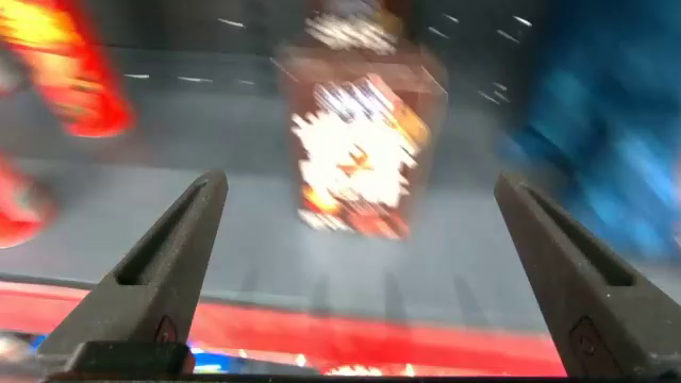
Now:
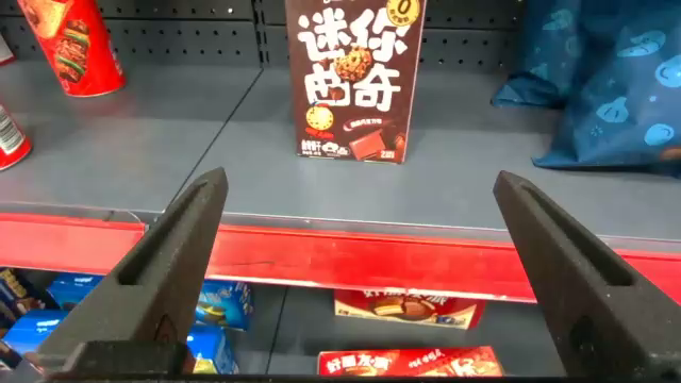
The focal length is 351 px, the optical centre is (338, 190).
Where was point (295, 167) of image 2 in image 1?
[296, 238]
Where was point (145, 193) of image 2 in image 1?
hidden
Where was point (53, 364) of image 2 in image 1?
on the gripper
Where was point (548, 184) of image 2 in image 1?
hidden
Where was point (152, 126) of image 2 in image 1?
[159, 178]
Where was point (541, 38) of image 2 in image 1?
[548, 93]
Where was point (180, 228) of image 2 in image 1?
on the gripper
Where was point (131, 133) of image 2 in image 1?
[139, 188]
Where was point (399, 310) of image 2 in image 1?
hidden
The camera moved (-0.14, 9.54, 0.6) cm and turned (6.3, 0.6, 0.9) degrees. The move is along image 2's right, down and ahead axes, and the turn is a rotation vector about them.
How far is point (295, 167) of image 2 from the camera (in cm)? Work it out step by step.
Same point in image 1: (296, 238)
Lens distortion: small
With the camera's turn undone = (296, 238) rotated by (-6.3, -0.6, -0.9) degrees = (292, 279)
Disparity in y = 279 - 167 = 112 px
Pixels from centre = 279 - 190 = 89 px
Depth = (focal length * move down - pixels from centre * move ahead) / disparity = (351 * 9.54 - 89 * 0.6) / 112 = (3348.54 - 53.4) / 112 = 3295.14 / 112 = 29.4 cm
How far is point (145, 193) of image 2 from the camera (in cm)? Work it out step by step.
Same point in image 1: hidden, so can't triangulate
Estimated depth ~ 27.0 cm
